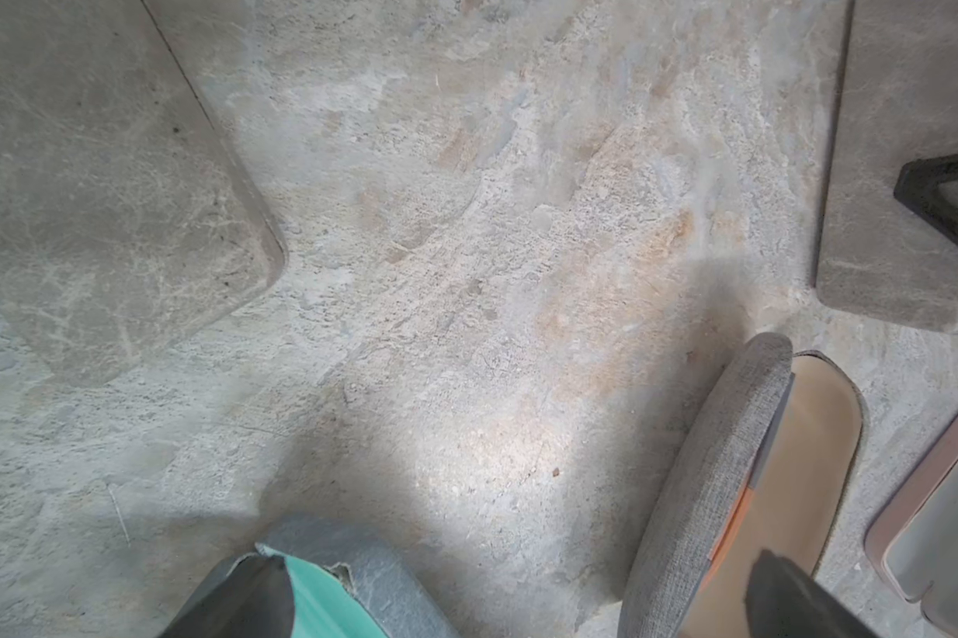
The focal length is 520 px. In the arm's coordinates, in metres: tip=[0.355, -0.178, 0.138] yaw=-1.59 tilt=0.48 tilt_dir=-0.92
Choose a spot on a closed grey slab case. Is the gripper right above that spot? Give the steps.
Closed grey slab case: at (39, 113)
Going straight down, the gripper lands at: (407, 358)
Gap right in the image ≈ -0.093 m
Gap up in the image ≈ 0.082 m
Image right, in the arm's axes = (cos(yaw), sin(yaw)) = (cos(-1.59), sin(-1.59)) = (-0.019, -1.000)
Image up, in the arm's axes = (-sin(yaw), cos(yaw)) = (1.000, -0.019)
Move = gap right * image right + gap up * image up = -0.093 * (-0.019, -1.000) + 0.082 * (1.000, -0.019) = (0.084, 0.091) m
Goal = tip + move = (0.355, -0.178) + (0.084, 0.091) = (0.439, -0.087) m
Distance to move = sqrt(0.084^2 + 0.091^2) = 0.124 m
Lined up (within 0.02 m)? 0.124 >= 0.02, so no
